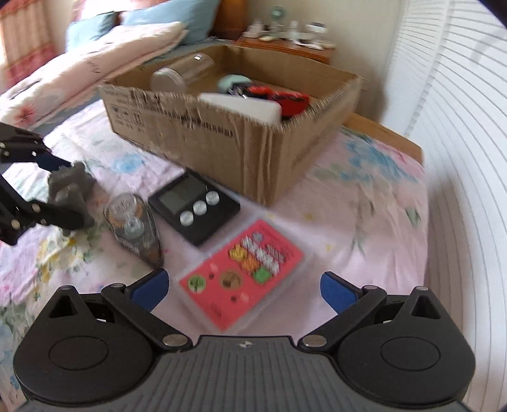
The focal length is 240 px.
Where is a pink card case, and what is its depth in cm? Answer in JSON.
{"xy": [244, 279], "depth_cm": 14.9}
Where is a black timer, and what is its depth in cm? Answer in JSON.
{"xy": [193, 206], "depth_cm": 18.7}
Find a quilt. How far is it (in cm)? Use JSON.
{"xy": [105, 54], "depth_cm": 61.0}
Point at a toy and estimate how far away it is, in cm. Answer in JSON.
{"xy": [71, 182], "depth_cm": 17.0}
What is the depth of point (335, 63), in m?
1.11
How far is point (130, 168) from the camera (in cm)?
22.8
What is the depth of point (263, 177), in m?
0.17
